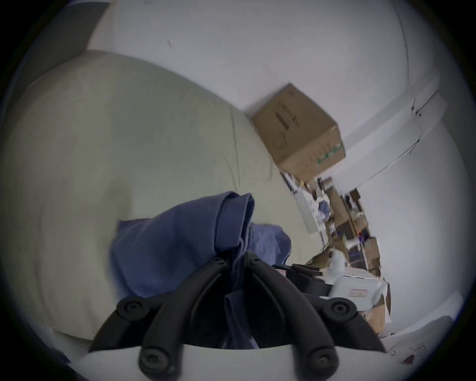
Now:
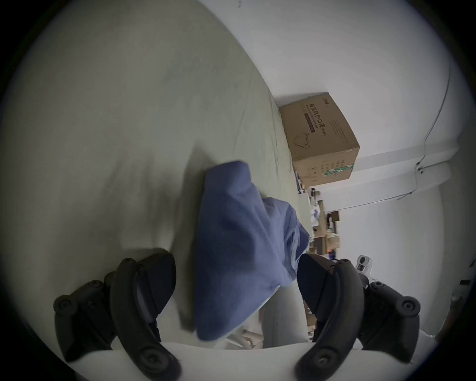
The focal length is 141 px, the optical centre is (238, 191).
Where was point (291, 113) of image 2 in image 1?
[264, 119]
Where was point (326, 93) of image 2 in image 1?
[289, 84]
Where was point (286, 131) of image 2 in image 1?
[263, 138]
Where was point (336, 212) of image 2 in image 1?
[355, 190]
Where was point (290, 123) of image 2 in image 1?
[265, 129]
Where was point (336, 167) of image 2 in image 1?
[324, 152]
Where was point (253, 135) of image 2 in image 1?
[193, 177]
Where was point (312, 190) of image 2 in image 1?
[319, 180]
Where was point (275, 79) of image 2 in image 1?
[234, 94]
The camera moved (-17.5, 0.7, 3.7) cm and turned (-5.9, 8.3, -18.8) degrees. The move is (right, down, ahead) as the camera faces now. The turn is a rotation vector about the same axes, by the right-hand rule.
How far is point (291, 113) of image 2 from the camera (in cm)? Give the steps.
In image 1: (264, 119)
Lens distortion: too large to triangulate
Estimated depth ~ 99.7 cm
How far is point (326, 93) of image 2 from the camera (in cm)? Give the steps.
In image 1: (289, 84)
Lens distortion: too large to triangulate
Estimated depth ~ 86.2 cm
